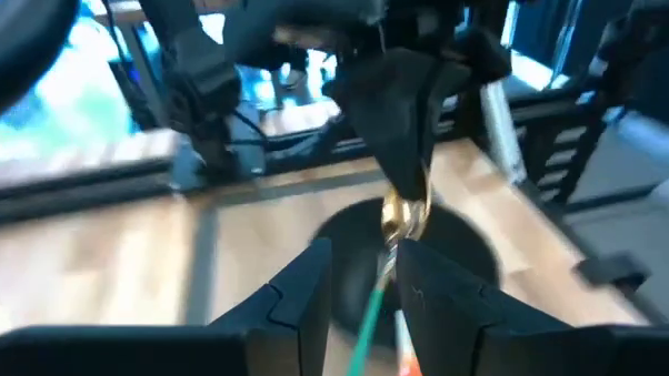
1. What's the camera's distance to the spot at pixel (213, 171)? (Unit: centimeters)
48.4
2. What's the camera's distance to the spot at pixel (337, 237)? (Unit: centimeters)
33.3
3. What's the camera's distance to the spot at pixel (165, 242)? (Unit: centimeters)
42.0
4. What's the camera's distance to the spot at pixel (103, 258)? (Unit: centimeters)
40.7
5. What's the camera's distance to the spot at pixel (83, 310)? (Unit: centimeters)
35.7
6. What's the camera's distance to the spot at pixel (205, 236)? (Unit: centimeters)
42.3
